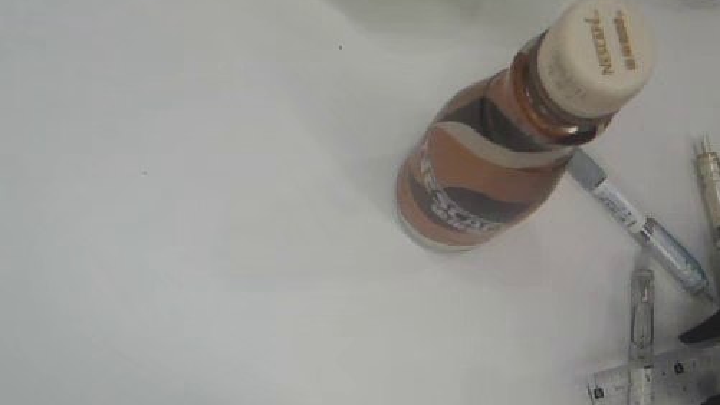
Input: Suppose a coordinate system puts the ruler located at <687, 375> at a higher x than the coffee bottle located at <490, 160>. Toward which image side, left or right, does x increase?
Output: right
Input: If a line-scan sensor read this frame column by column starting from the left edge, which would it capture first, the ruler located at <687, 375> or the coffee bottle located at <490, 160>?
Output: the coffee bottle
